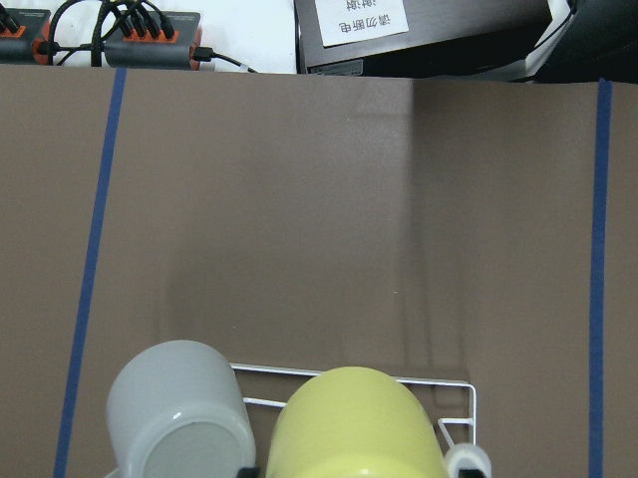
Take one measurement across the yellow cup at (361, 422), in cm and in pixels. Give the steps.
Actual size ≈ 6.0 cm
Opposite edges: (277, 422), (430, 422)
Size in pixels = 430 - 277 = 153 px
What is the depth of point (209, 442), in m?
0.201
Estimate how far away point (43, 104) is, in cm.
39.9
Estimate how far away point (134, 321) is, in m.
0.368
